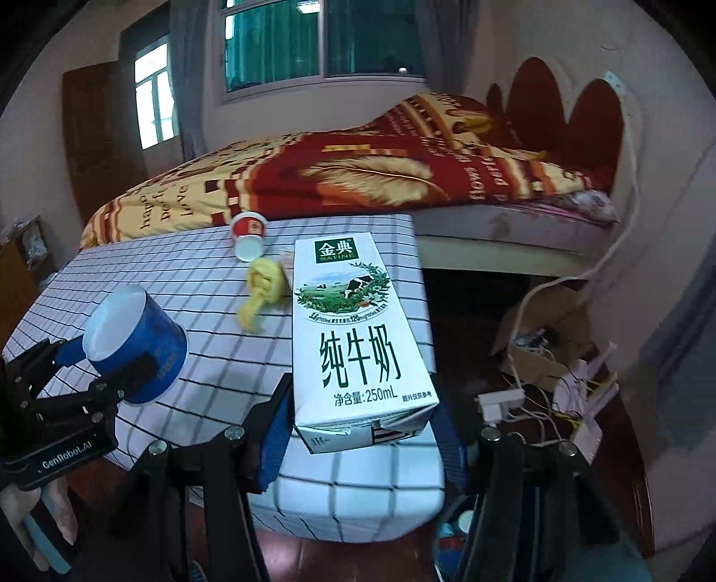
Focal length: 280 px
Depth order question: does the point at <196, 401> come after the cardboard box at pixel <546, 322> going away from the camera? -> no
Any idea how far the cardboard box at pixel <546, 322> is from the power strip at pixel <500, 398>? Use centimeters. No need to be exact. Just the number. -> 39
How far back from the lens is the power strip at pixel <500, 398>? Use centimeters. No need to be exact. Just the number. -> 64
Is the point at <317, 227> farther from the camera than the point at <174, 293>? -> yes
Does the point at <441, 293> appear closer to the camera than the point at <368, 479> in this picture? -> no
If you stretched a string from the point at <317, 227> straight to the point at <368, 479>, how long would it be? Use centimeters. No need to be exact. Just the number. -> 47
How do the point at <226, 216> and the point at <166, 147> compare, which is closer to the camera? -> point at <226, 216>
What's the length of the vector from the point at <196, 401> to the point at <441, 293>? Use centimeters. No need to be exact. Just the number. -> 97
